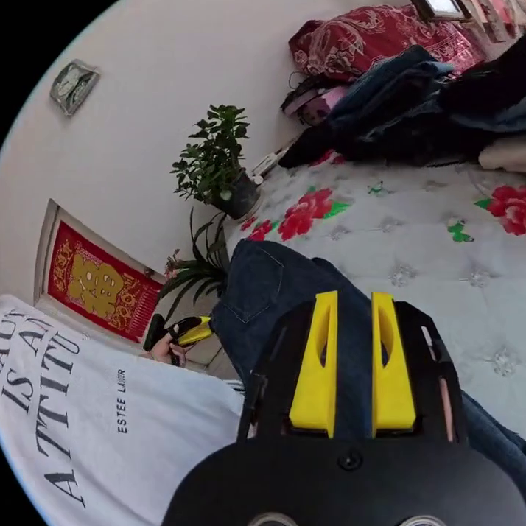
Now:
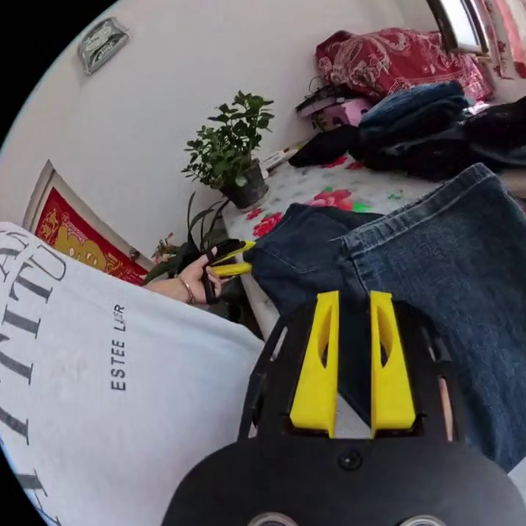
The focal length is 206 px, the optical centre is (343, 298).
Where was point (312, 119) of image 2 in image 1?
[299, 116]
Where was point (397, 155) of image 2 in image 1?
[373, 142]
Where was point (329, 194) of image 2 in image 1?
[312, 196]
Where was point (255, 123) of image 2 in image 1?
[232, 133]
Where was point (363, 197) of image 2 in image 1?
[343, 195]
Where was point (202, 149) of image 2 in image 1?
[187, 168]
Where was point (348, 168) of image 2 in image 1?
[332, 163]
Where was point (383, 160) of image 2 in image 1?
[362, 150]
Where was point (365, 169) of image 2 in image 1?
[348, 162]
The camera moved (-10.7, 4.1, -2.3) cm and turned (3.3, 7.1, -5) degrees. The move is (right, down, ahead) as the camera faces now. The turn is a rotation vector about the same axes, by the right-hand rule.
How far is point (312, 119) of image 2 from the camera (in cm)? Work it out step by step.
Match in image 1: (299, 116)
Lens distortion: too large to triangulate
Estimated depth: about 99.8 cm
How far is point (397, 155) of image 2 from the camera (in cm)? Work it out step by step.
Match in image 1: (373, 142)
Lens distortion: too large to triangulate
Estimated depth: about 54.7 cm
